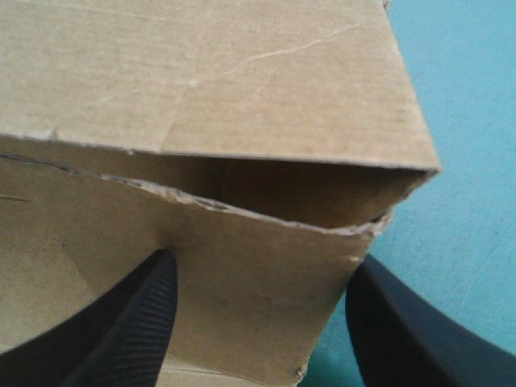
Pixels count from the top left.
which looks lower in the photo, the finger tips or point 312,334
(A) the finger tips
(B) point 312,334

(B) point 312,334

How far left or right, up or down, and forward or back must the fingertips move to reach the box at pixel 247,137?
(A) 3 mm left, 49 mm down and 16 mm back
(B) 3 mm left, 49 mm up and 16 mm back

(B) 3 mm left, 49 mm up and 16 mm back

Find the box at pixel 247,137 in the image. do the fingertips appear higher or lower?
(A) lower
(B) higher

(A) lower

